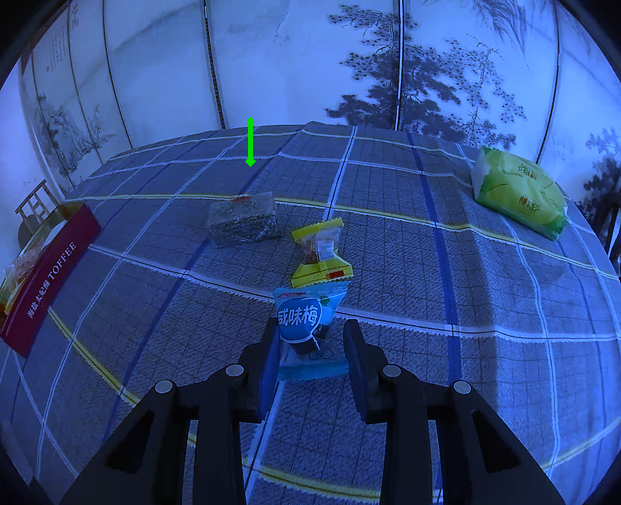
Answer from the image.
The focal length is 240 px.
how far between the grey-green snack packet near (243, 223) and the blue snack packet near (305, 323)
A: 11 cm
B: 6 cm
A: 11 cm
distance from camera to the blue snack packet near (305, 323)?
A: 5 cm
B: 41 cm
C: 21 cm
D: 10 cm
D: 10 cm
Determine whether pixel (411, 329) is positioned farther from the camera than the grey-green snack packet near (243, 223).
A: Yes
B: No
B: No
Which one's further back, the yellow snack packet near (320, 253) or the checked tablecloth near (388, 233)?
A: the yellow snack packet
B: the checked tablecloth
B: the checked tablecloth
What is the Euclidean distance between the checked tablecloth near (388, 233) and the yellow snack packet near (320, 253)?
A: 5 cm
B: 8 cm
B: 8 cm
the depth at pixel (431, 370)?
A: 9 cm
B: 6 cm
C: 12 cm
C: 12 cm
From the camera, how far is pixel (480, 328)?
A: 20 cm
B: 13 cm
B: 13 cm
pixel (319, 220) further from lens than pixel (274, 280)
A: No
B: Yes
B: Yes
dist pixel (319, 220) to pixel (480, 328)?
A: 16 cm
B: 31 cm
A: 16 cm
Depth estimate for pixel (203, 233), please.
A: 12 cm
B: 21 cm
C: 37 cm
B: 21 cm
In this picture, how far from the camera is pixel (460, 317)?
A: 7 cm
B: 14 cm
B: 14 cm
